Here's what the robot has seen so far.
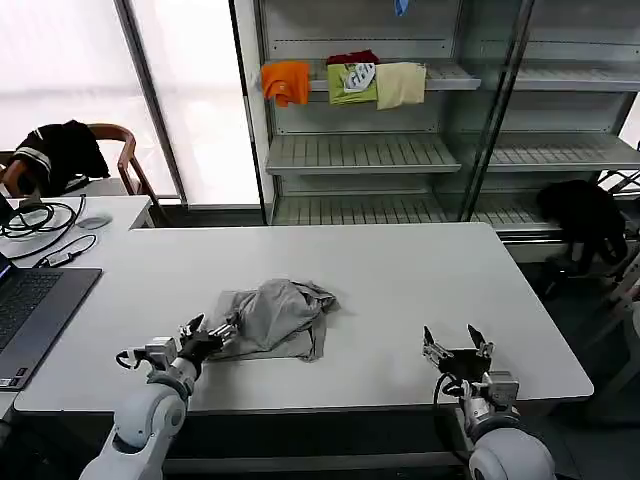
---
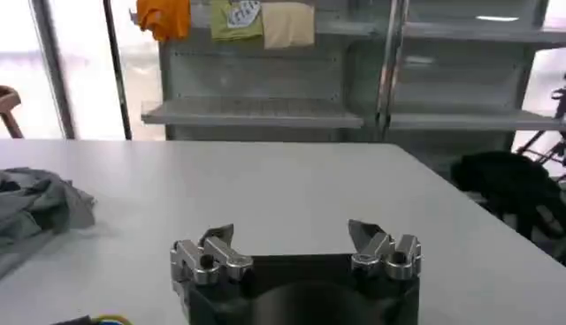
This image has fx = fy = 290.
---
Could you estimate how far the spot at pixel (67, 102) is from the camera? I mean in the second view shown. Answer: ~1.74 meters
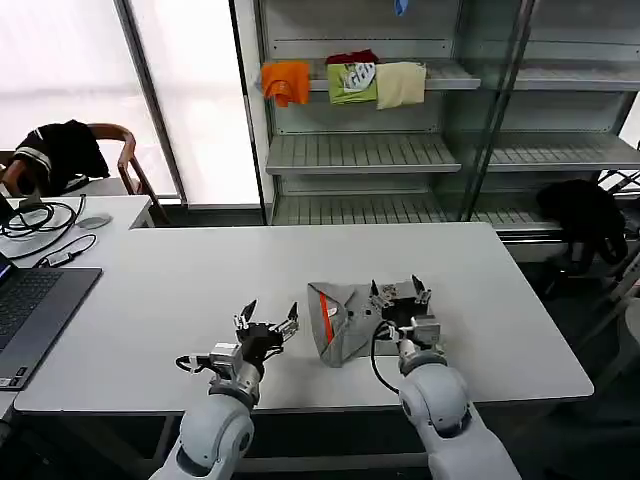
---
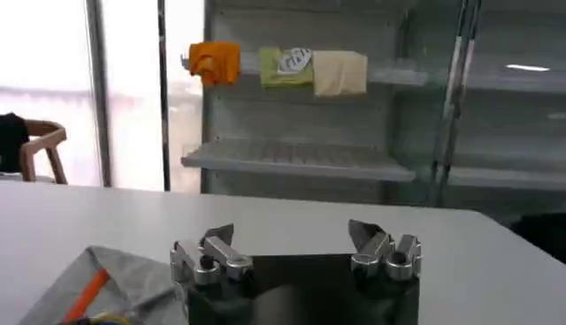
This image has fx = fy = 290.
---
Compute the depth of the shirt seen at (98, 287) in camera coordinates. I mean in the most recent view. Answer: ~0.29 meters
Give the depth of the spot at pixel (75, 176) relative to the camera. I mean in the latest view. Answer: ~1.87 meters
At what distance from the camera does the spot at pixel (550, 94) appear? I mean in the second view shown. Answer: ~1.65 meters
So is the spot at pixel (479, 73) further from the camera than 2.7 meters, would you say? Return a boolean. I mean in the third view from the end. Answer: false
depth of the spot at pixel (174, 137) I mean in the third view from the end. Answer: ~1.57 meters
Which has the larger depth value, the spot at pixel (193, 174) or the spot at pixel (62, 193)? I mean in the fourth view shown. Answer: the spot at pixel (193, 174)
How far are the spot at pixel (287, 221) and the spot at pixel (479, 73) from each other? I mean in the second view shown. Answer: ~1.68 meters
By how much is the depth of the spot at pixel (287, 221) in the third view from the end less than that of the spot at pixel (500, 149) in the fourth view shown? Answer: 1.10 meters
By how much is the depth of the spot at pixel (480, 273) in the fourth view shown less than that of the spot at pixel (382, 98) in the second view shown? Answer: 0.71 meters
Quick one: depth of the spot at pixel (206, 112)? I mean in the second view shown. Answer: ~1.23 meters
